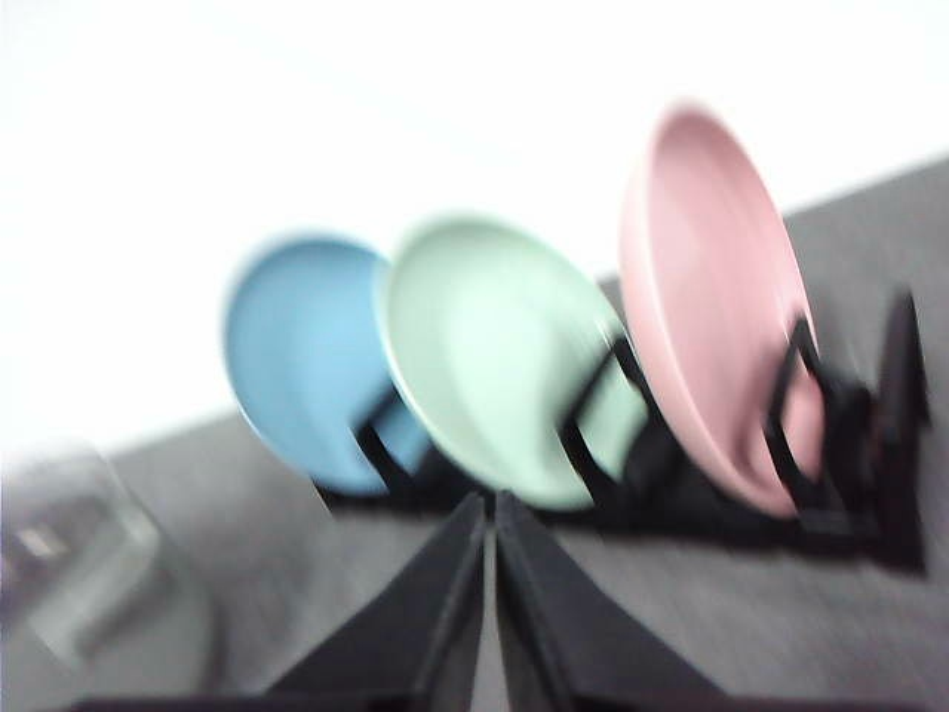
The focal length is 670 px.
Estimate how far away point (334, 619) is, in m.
0.42
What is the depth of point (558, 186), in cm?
71.3
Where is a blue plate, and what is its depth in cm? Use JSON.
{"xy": [307, 370], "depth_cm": 51.3}
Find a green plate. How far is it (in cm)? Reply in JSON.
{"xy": [496, 327], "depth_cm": 45.6}
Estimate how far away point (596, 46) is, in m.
0.65
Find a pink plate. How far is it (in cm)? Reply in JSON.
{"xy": [713, 288], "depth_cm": 38.5}
